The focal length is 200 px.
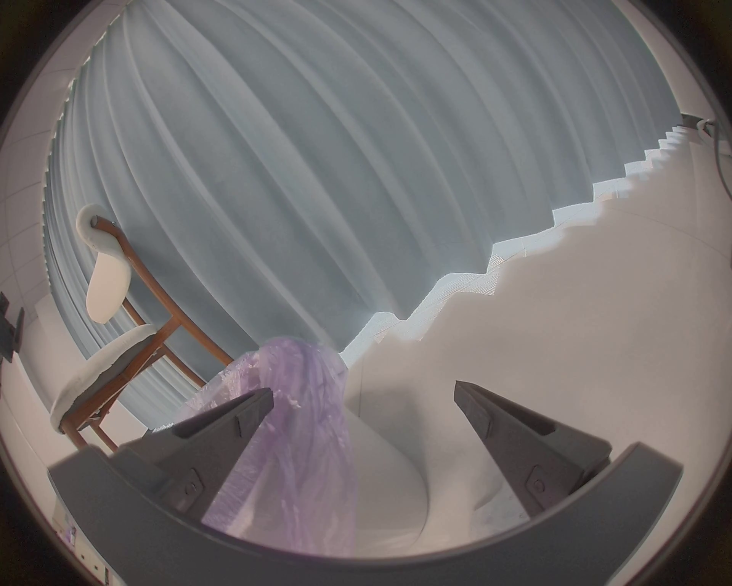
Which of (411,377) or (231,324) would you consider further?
(231,324)

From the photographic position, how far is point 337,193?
14.50 inches

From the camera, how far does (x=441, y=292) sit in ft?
1.582

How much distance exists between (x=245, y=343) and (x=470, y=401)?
1.958 ft

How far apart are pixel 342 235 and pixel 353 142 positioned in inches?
8.34

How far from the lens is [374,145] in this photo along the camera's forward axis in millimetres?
361

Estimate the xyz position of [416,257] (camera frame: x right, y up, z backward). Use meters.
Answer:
(0.128, 0.089, -0.476)

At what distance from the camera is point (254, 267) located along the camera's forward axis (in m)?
0.441

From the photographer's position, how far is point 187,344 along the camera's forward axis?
1.843ft

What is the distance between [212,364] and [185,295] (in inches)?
11.99

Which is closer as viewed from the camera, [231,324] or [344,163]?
[344,163]

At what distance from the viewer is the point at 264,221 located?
1.381 ft

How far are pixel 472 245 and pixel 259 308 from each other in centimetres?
57.9

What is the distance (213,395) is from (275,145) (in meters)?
0.439

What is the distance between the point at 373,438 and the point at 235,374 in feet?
0.825

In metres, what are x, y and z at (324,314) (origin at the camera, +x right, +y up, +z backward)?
(-0.105, -0.054, -0.504)

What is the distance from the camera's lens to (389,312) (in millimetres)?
500

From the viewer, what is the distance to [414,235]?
46.5 cm

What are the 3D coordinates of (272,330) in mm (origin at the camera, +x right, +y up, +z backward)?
(-273, -109, -543)

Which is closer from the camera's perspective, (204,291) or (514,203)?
(514,203)

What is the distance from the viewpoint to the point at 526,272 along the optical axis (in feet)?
1.154
